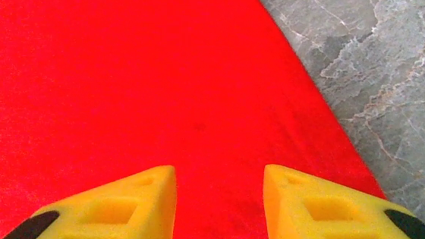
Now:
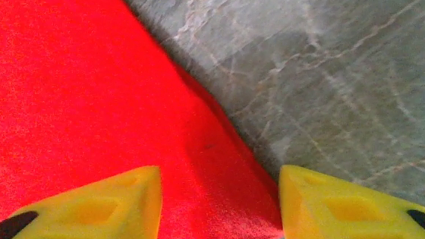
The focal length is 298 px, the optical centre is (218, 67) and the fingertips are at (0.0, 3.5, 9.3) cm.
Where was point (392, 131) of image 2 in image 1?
out of view
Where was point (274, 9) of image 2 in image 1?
out of view
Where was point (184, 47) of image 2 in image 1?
[355, 129]
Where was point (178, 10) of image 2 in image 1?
[359, 100]
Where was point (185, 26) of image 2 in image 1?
[362, 113]
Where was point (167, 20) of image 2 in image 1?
[346, 105]
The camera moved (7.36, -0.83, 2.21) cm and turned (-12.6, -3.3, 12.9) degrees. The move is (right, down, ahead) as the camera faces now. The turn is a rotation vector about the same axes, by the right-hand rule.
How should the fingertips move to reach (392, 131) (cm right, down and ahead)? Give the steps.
Match in image 1: out of view, so can't triangulate
Estimated depth: about 7.6 cm
Right of the camera = (x - centre x) * depth / focal length = (392 - 218) * 7.6 / 298 = 4.4 cm
Down from the camera = (y - centre y) * depth / focal length = (131 - 67) * 7.6 / 298 = 1.6 cm
From the fingertips = (right, down, depth) - fingertips = (4.4, 1.6, 7.6) - (0.0, 3.5, 9.3) = (4.4, -1.9, -1.7) cm
Would closing now pinch that exact spot? no
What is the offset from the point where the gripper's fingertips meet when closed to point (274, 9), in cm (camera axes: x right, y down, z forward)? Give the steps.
Match in image 1: out of view, so can't triangulate
Estimated depth: about 7.9 cm
Right of the camera = (x - centre x) * depth / focal length = (274 - 218) * 7.9 / 298 = 1.5 cm
Down from the camera = (y - centre y) * depth / focal length = (9 - 67) * 7.9 / 298 = -1.5 cm
From the fingertips = (right, down, depth) - fingertips = (1.5, -1.5, 7.9) - (0.0, 3.5, 9.3) = (1.5, -5.0, -1.4) cm
Would closing now pinch that exact spot? no
